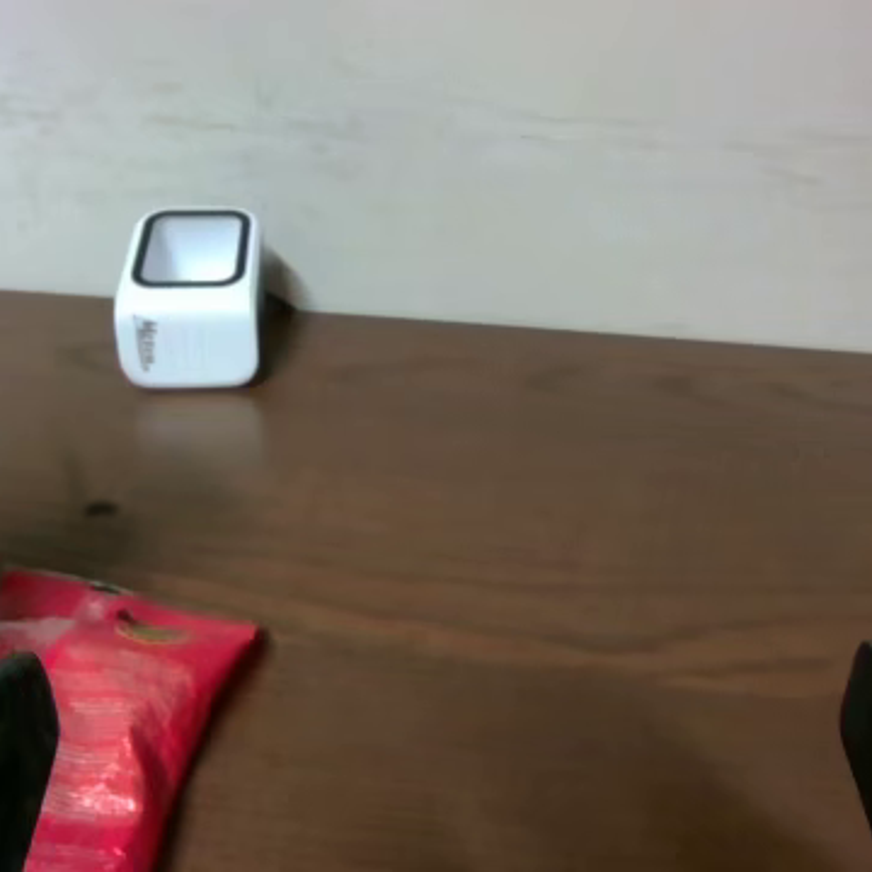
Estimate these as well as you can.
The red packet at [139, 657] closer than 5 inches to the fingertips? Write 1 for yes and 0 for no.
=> 0
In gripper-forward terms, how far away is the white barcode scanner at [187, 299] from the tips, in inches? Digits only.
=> 15.6
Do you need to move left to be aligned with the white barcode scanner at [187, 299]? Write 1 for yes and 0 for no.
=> 1
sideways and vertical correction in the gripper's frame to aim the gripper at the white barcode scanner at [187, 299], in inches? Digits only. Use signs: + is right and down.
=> -6.1, 2.1
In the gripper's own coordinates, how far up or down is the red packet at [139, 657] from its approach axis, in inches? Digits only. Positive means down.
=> 4.4
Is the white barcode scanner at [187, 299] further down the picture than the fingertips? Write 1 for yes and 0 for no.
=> 0
